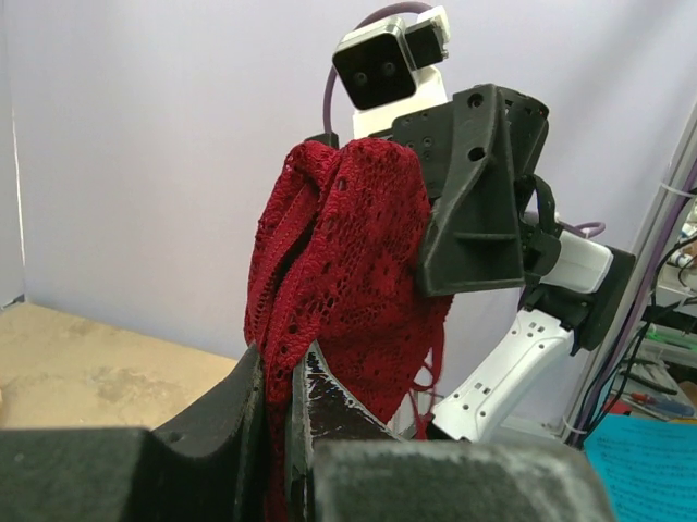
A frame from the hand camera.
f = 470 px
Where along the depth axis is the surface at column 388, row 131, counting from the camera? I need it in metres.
about 0.276 m
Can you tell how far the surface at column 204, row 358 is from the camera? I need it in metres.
about 0.794 m
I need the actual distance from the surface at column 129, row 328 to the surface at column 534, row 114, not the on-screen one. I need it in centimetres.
about 80.3 cm
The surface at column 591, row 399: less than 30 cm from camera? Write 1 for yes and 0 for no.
0
